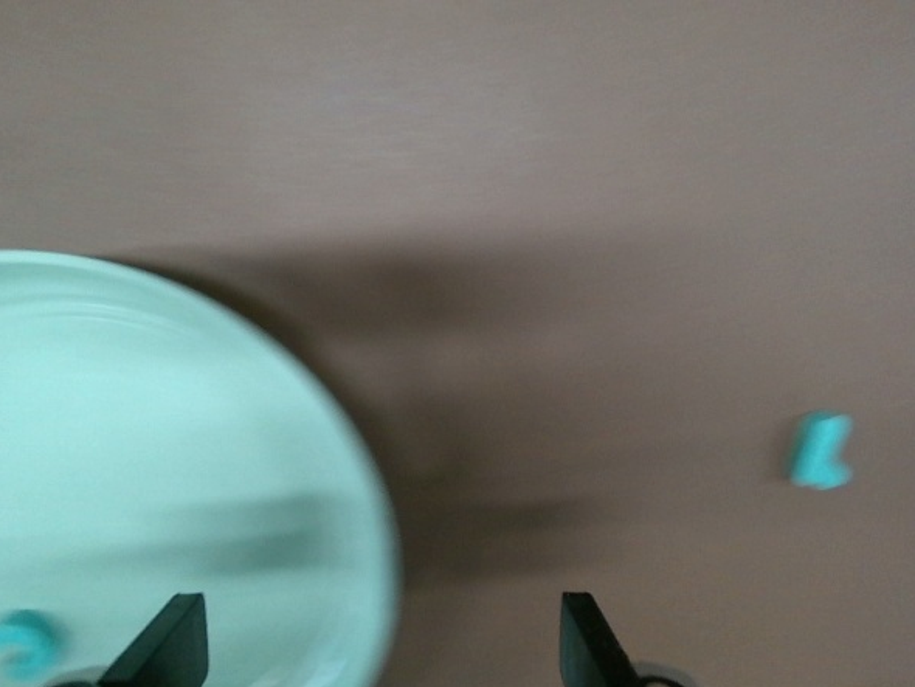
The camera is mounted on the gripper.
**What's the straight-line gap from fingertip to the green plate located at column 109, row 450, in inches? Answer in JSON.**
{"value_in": 4.0}

